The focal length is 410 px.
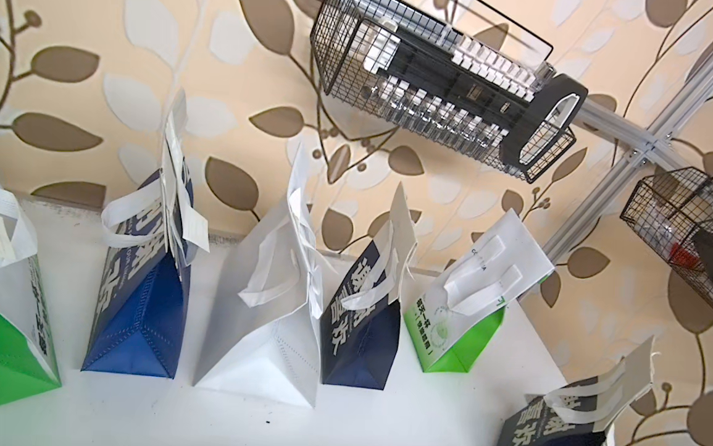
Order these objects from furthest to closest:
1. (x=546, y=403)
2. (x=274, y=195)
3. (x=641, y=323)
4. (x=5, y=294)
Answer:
(x=641, y=323), (x=274, y=195), (x=546, y=403), (x=5, y=294)

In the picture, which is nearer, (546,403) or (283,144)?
(546,403)

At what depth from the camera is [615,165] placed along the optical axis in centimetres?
91.6

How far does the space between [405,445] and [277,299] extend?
0.291 meters

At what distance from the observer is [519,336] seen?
894 millimetres

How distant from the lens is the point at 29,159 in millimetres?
609

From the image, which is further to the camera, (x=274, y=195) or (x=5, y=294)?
(x=274, y=195)

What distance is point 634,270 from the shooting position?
34.09 inches

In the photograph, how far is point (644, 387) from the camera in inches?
18.01

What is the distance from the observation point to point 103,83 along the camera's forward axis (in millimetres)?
581

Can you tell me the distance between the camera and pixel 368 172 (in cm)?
77.3

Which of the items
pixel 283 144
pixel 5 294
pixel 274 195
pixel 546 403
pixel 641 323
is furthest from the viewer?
pixel 641 323

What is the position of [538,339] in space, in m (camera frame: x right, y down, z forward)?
(0.410, 0.250, 0.921)

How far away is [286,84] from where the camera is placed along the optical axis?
647mm

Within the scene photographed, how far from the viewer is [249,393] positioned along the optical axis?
1.684ft

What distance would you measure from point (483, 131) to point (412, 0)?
0.678 ft

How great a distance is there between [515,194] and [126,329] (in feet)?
2.524

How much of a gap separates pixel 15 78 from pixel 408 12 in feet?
1.730

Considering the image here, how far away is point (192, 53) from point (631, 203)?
0.760m

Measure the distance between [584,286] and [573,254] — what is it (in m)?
0.080

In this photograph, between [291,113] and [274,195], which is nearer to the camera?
[291,113]

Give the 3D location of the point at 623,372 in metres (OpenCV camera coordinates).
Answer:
(0.348, 0.185, 0.531)

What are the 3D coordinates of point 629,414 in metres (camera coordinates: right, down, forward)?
(0.544, 0.359, 0.801)
